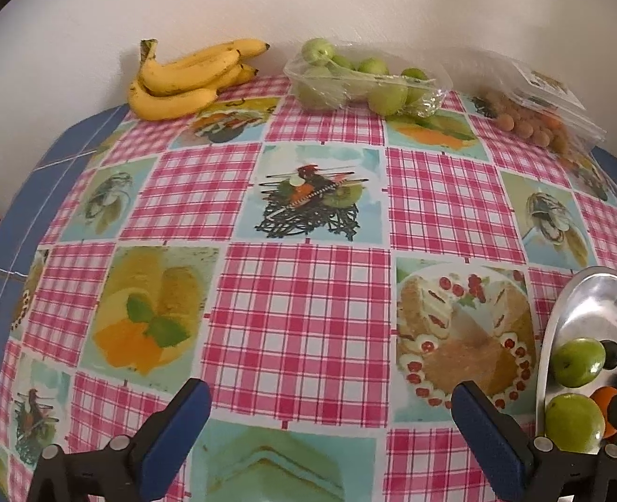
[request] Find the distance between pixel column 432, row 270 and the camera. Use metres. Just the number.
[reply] 0.195
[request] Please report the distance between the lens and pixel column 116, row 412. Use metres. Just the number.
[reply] 0.151
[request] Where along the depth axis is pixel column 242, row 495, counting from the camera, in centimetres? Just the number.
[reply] 12.2
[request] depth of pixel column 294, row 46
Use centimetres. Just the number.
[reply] 36.3
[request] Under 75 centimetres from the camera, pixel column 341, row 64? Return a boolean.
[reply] True
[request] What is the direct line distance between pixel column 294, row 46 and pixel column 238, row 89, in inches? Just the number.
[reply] 4.2
